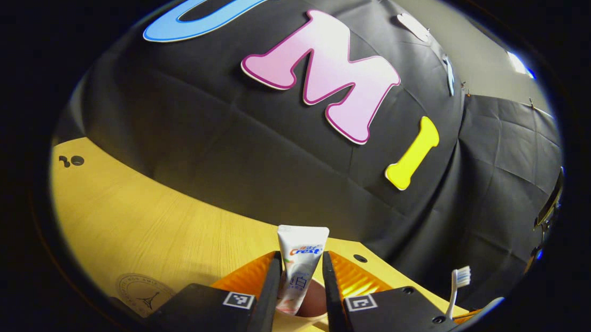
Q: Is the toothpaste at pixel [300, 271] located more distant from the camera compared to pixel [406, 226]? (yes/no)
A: no
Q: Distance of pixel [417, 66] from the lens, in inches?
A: 15.1 inches
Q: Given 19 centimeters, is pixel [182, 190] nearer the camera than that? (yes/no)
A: no
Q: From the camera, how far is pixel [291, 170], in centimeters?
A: 38.0 centimeters
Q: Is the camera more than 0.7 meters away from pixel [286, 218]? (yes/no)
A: no
